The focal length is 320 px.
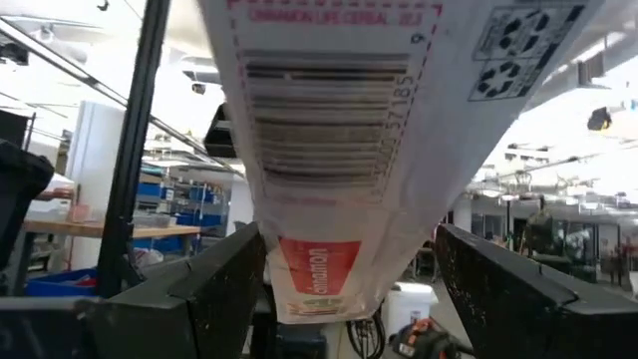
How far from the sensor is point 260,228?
0.094m

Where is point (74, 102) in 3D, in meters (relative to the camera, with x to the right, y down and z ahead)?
(-3.059, -0.973, 3.906)

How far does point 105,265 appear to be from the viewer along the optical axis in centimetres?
58.4

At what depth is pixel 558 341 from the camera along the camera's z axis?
0.201ft

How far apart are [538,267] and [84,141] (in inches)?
185.19

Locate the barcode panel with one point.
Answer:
(327, 122)

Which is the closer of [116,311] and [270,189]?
[116,311]

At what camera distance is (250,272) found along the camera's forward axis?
0.094 m

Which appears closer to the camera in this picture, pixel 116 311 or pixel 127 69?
pixel 116 311

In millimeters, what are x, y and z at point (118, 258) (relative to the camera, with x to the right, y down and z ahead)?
(-382, 142, 593)

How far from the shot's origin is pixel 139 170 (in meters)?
0.634

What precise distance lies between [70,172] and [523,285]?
4658 mm

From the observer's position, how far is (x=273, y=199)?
8.4cm

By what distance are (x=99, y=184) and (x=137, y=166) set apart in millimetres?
3951

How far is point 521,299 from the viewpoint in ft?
0.231

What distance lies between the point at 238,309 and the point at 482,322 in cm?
6.5

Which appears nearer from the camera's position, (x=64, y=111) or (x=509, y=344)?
(x=509, y=344)

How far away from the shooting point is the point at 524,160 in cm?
433.9
